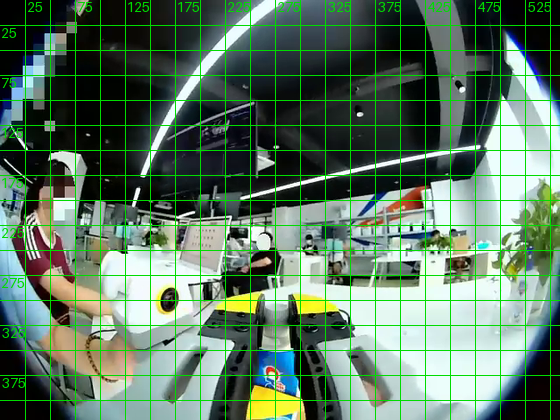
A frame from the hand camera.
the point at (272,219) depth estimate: 6.12 metres
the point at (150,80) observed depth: 1.58 metres
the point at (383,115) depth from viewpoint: 2.35 metres
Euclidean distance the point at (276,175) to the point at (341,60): 3.33 metres
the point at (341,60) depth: 1.62 metres
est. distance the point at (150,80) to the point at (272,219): 5.21 metres
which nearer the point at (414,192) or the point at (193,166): the point at (193,166)
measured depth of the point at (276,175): 4.71 metres
